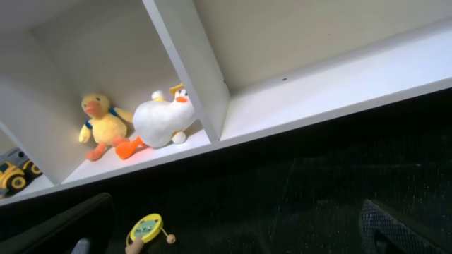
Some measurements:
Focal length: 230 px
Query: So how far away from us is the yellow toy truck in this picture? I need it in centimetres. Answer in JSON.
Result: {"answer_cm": 45.6}
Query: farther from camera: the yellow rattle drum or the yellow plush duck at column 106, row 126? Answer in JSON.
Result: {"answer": "yellow plush duck"}
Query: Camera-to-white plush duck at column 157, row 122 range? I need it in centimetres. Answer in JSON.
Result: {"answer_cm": 35.1}
